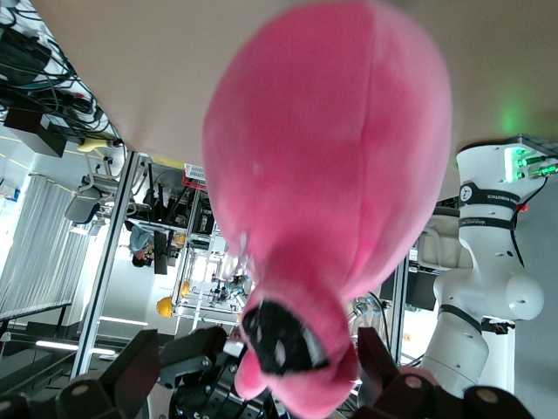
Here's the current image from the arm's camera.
1. The pink toy relative to the end effector axis, up/down, as seen from the wrist camera in centimetres?
up by 10.9
2. Tell me how far into the scene the pink toy sits, measured from the camera. Use centimetres. Just the number.
24.2
3. What's the left-right separation from the fingertips to the pink toy in centimetres?
right by 4.4
